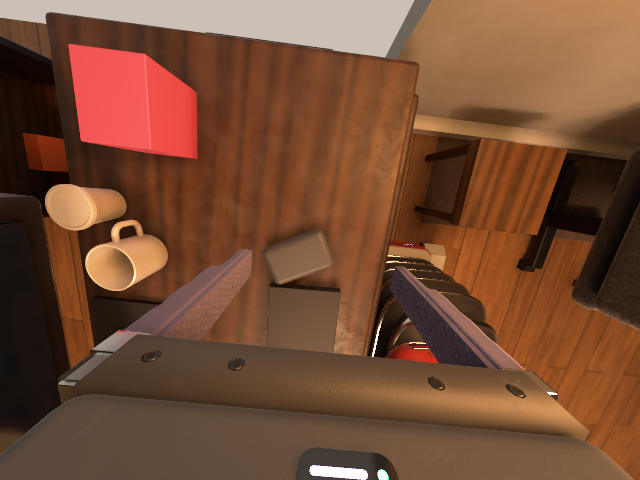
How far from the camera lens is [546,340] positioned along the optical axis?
1.434 metres

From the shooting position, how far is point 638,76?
57.8 centimetres

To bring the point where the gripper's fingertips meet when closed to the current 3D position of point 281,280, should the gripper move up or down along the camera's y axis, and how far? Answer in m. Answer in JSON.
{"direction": "down", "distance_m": 0.059}

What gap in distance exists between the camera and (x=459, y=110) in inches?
36.80

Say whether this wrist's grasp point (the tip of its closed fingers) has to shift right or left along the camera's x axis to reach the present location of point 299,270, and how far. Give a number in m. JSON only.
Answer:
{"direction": "left", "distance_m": 0.046}

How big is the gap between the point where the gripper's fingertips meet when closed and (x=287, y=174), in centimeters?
30.7

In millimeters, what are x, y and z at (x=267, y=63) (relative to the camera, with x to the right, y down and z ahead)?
(-96, -322, 412)

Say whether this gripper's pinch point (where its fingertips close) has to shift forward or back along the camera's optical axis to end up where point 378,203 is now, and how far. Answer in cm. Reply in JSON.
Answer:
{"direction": "forward", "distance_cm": 26.7}

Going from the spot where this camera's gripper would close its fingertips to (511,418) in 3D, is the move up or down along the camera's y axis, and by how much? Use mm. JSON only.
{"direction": "down", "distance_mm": 18}

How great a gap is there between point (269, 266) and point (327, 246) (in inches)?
5.12

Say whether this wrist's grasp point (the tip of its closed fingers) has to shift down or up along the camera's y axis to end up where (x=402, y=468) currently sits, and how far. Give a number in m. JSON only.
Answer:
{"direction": "down", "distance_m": 0.017}

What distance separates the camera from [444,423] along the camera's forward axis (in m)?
0.056

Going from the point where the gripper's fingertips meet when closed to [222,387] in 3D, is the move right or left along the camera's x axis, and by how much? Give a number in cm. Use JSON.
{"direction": "left", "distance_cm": 2.7}

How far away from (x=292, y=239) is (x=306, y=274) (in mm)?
81

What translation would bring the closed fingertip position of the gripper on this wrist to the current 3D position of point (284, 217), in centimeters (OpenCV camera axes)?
(-7.8, -7.6, 27.4)

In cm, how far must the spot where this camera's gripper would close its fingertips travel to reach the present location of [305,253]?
26.4

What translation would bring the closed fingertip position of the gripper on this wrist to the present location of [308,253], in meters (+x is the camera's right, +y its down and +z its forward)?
(-0.026, 0.000, 0.262)

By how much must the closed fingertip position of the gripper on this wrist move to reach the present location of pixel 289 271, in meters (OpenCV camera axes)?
(-0.067, 0.039, 0.272)

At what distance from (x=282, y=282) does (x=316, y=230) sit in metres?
0.135

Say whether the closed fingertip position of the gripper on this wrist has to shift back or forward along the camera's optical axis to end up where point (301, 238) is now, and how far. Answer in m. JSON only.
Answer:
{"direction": "forward", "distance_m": 0.258}
